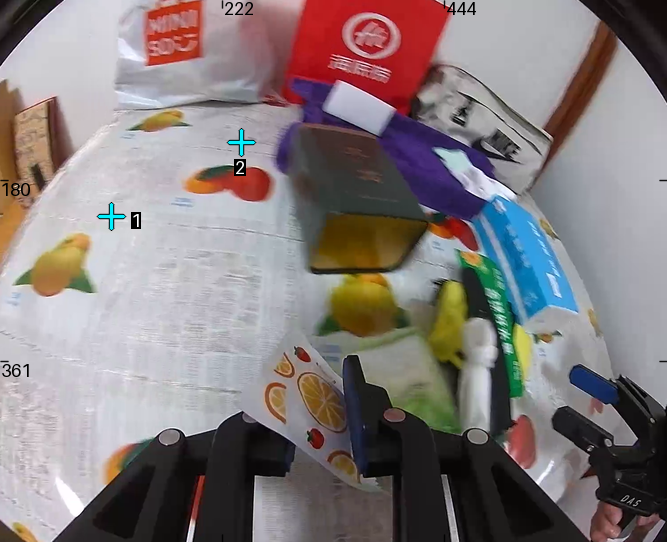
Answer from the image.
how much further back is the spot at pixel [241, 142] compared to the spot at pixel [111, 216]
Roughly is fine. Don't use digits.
eleven centimetres
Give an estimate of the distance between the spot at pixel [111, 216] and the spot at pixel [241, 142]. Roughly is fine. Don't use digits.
seventeen centimetres
